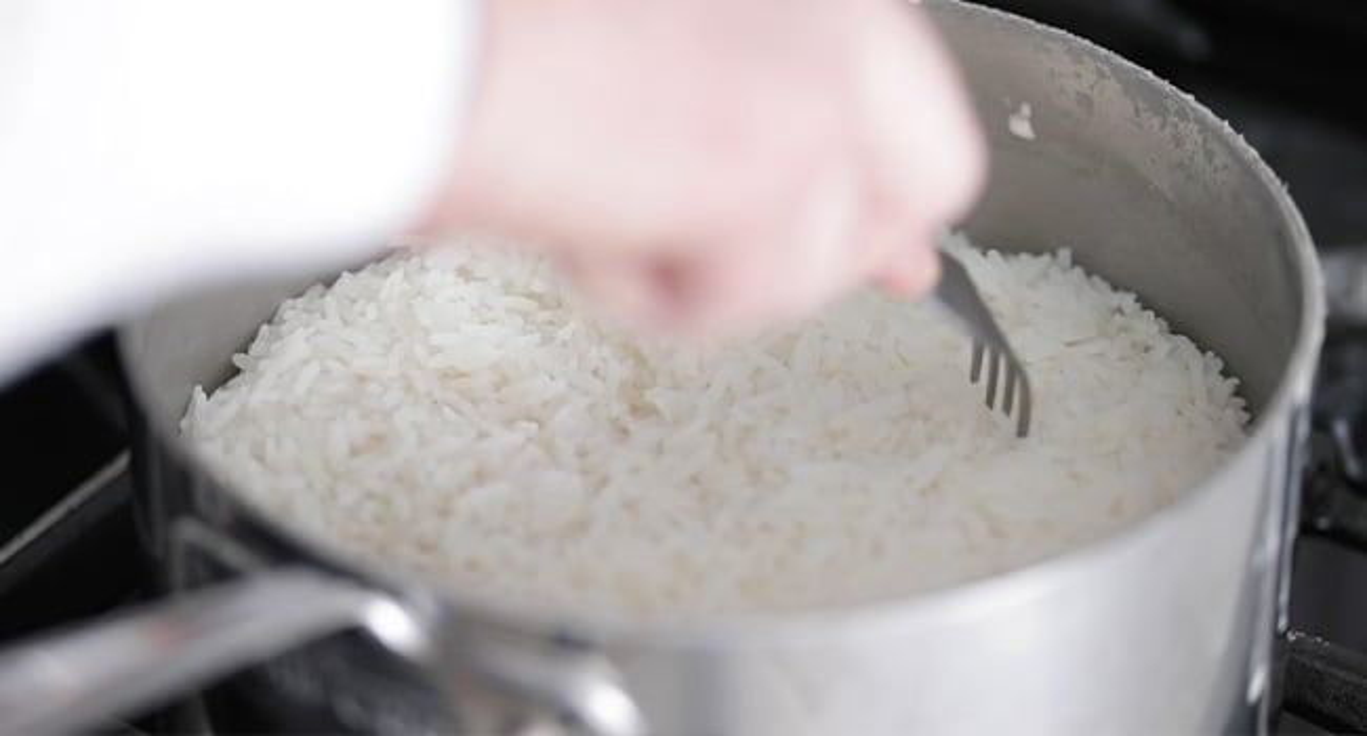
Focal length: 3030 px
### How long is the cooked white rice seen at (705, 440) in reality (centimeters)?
24.5 centimeters

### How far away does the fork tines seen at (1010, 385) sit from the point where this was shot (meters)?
0.713 meters

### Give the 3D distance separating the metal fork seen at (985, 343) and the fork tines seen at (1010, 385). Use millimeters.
12 millimeters

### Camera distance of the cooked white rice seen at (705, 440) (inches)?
27.7 inches

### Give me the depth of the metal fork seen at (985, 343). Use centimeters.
71.8 centimeters

